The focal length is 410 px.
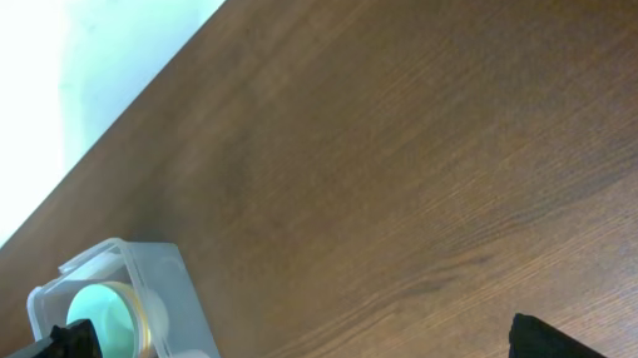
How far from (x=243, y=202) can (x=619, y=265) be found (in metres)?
0.363

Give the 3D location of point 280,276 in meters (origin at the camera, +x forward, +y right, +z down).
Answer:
(0.453, -0.044, 0.110)

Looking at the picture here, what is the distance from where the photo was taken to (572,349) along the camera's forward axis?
0.074m

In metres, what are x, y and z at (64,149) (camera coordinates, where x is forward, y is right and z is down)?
(0.564, -0.367, -0.043)

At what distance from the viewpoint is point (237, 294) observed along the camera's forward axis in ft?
1.552

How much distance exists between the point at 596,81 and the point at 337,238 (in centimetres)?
26.8

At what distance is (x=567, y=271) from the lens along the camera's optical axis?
1.153 ft

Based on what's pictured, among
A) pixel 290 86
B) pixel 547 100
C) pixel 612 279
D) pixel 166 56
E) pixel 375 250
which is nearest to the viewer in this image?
pixel 612 279

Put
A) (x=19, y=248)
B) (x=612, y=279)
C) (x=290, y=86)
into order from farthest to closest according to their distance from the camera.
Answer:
(x=19, y=248) > (x=290, y=86) > (x=612, y=279)

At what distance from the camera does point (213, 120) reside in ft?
1.660

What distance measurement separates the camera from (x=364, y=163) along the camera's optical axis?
16.82 inches

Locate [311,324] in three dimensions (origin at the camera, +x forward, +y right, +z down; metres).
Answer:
(0.434, -0.008, 0.158)

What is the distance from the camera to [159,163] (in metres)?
0.535

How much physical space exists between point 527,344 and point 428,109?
34.4cm

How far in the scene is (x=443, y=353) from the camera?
38.2 cm

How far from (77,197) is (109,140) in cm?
10.7

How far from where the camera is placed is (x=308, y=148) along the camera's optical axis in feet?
1.486

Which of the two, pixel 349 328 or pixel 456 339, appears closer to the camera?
pixel 456 339

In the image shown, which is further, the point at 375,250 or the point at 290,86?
the point at 290,86

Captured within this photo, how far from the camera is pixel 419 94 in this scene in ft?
1.350

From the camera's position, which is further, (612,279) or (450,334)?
(450,334)

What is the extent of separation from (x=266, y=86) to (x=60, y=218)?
40.2 centimetres

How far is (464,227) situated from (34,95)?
50.0cm
